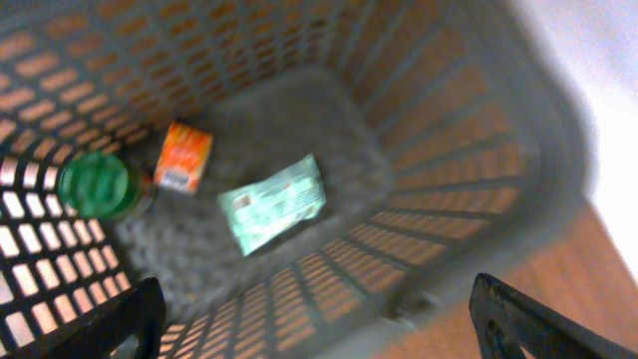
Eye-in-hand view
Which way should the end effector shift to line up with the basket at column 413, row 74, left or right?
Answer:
Right
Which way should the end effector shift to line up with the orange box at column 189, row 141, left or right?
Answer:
Left
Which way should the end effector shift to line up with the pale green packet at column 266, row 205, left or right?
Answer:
Left
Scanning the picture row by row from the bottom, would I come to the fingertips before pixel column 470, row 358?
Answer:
No
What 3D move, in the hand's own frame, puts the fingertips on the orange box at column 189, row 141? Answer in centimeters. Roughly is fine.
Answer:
16 cm left, then 6 cm down, then 31 cm forward
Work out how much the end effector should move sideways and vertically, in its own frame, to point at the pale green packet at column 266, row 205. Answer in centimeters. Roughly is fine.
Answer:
7 cm left, then 13 cm down
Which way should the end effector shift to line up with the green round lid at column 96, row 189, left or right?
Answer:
Left
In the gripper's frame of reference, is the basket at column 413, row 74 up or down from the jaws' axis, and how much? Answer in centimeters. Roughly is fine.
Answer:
3 cm up
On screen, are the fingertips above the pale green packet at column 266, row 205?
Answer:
No
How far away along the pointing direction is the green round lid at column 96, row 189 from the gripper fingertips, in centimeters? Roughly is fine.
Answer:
22 cm
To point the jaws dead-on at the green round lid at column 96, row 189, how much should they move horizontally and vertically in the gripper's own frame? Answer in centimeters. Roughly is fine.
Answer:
23 cm left, then 8 cm down
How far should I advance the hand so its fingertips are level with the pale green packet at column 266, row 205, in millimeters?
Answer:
271 mm
